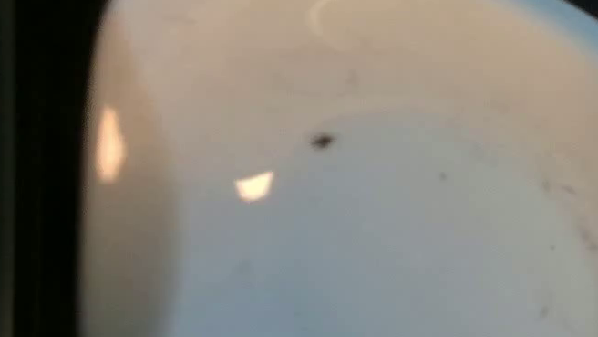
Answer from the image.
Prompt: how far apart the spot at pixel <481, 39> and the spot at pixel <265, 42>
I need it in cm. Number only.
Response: 4

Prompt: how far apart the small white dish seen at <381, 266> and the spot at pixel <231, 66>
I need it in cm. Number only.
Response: 4

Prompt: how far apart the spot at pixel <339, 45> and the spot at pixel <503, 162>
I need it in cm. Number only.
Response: 3

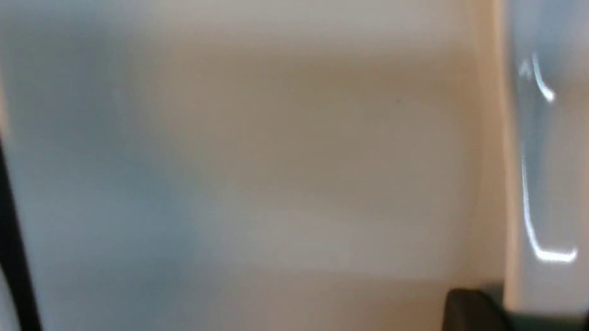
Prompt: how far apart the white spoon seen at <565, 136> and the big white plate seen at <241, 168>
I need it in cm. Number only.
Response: 6

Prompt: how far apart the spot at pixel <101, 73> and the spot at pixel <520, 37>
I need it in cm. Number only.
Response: 8

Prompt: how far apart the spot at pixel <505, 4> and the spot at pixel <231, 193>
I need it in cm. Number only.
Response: 6

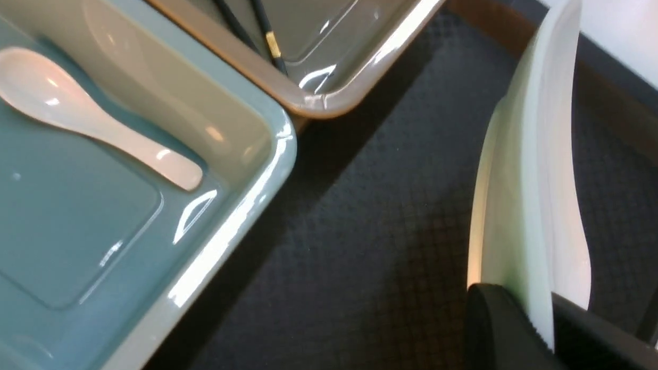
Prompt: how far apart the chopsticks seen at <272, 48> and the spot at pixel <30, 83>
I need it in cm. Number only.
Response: 17

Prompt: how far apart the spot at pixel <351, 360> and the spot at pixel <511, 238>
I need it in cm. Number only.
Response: 24

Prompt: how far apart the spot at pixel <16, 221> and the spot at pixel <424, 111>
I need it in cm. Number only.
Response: 30

